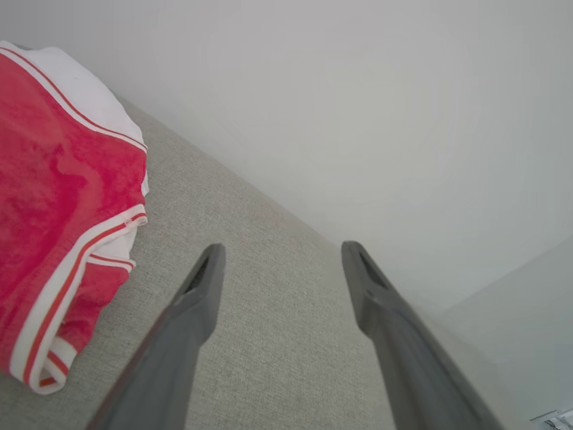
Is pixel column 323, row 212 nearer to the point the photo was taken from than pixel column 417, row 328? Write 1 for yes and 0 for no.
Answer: 0
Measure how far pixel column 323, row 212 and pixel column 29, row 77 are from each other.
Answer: 51 centimeters
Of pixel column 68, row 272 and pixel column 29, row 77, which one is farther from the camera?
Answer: pixel column 29, row 77
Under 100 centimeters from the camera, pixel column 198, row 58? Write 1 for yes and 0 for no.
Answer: 1
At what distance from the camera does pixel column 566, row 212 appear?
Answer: 62 centimeters
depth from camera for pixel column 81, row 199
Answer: 20 centimeters
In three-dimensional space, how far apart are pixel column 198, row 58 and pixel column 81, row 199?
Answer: 37 centimeters
